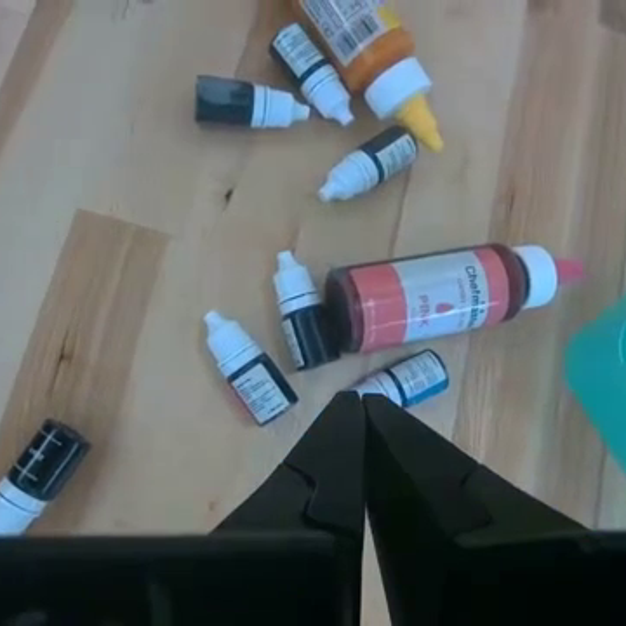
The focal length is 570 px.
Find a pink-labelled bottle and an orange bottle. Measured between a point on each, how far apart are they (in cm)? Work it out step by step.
Pink-labelled bottle: pixel (414, 298), depth ≈ 21.8 cm
Orange bottle: pixel (379, 75), depth ≈ 24.2 cm
Difference across the image ≈ 9.7 cm
Depth difference = 24.2 - 21.8 = 2.4 cm
Total distance = √(difference across the image² + depth difference²) = √(9.7² + 2.4²) = 10.0 cm
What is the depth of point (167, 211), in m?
0.236
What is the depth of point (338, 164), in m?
0.258
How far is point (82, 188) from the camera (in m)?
0.230
